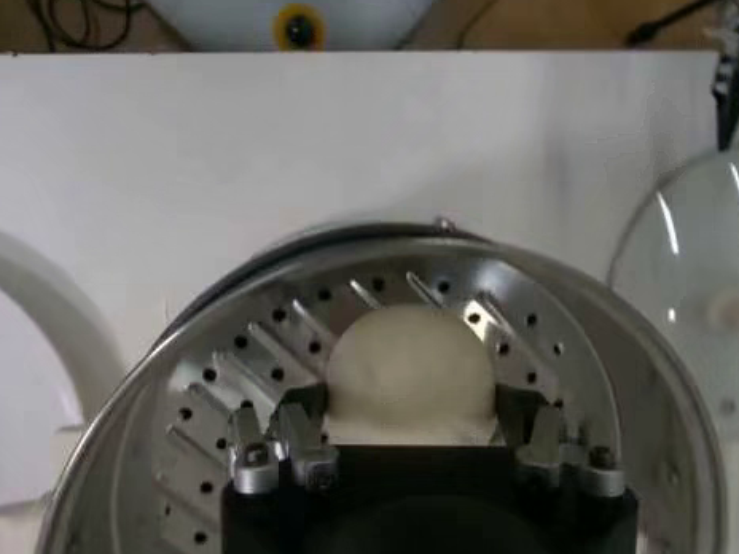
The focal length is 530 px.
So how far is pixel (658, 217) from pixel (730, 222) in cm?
Approx. 8 centimeters

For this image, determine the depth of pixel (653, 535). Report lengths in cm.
Approx. 28 centimeters

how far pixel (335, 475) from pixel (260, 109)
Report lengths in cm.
Approx. 31 centimeters

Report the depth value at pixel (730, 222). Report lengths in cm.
Approx. 47 centimeters

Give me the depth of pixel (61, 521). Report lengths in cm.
Approx. 19 centimeters

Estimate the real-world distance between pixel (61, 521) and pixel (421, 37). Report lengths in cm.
Approx. 113 centimeters

